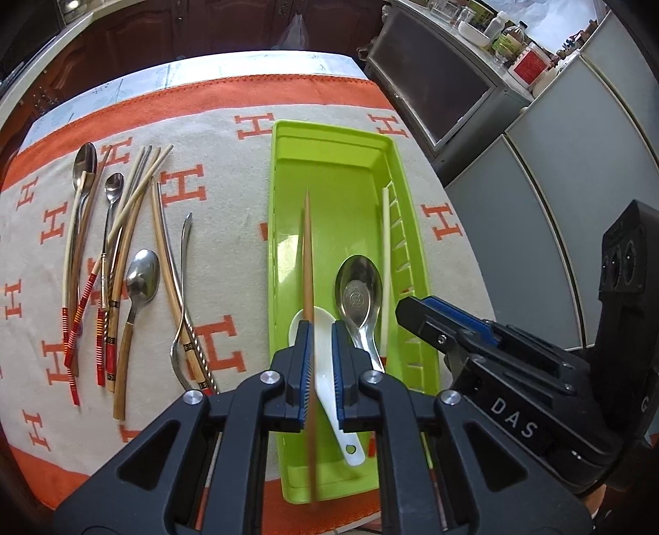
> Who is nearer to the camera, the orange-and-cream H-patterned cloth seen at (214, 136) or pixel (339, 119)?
It's the orange-and-cream H-patterned cloth seen at (214, 136).
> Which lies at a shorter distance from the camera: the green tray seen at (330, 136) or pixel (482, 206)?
The green tray seen at (330, 136) is closest.
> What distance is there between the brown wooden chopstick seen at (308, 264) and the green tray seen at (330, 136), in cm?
12.3 cm
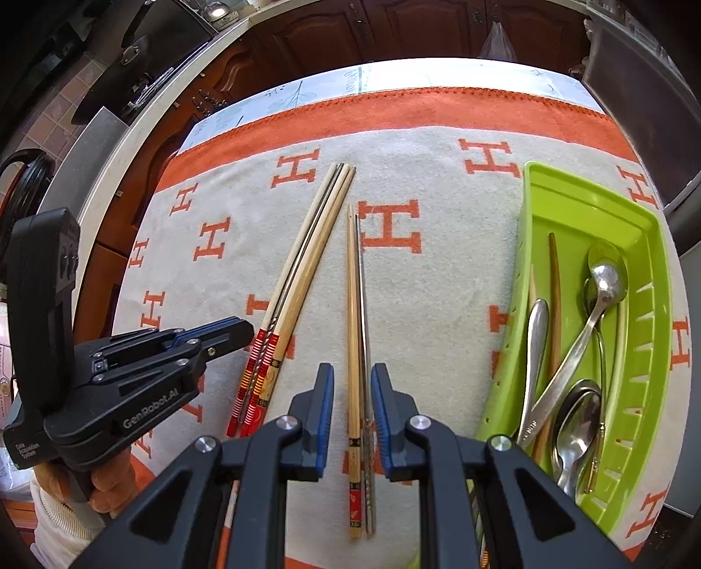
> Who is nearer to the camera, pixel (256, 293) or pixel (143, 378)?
It's pixel (143, 378).
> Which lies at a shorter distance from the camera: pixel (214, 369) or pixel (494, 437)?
Pixel (494, 437) is closest.
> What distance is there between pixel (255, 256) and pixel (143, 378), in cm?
14.3 cm
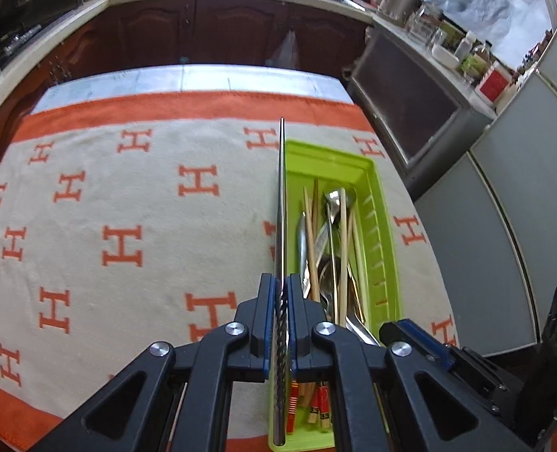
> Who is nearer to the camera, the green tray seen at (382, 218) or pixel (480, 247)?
It's the green tray seen at (382, 218).
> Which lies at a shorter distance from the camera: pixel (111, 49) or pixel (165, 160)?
Pixel (165, 160) is closest.
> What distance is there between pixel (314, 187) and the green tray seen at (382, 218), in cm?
9.1 cm
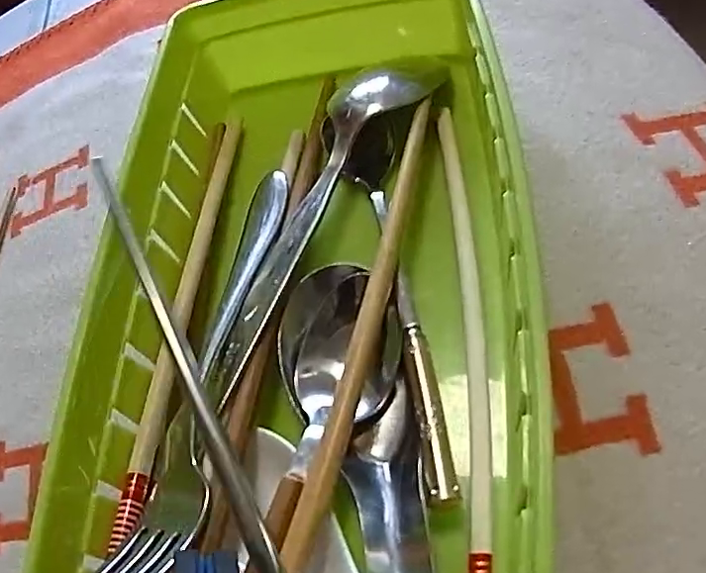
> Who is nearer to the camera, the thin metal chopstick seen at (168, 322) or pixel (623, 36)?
It's the thin metal chopstick seen at (168, 322).
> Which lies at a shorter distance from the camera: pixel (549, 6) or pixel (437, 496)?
Pixel (437, 496) is closest.
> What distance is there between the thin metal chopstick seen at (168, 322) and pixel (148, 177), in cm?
5.9 cm
